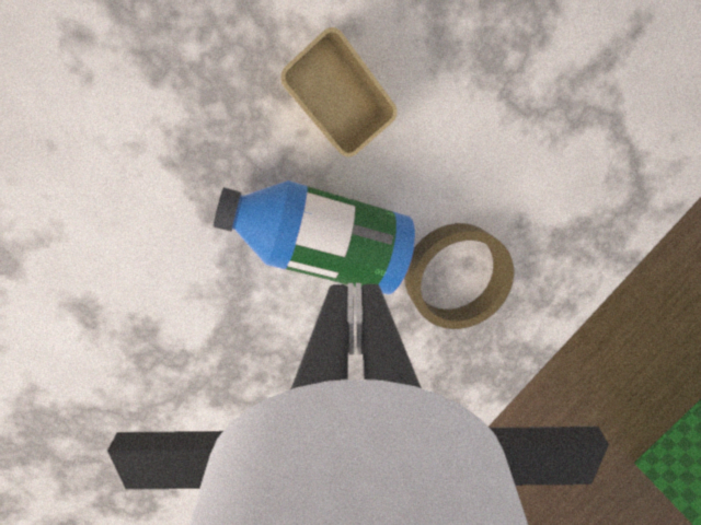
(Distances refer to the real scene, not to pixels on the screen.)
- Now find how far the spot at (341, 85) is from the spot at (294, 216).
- About 11 cm
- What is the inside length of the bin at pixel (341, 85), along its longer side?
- About 7 cm
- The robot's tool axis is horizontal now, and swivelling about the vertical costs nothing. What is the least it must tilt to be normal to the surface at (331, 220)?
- About 53 degrees
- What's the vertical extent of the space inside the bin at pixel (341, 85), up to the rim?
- About 5 cm
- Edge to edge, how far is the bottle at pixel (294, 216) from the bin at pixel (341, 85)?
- About 3 cm
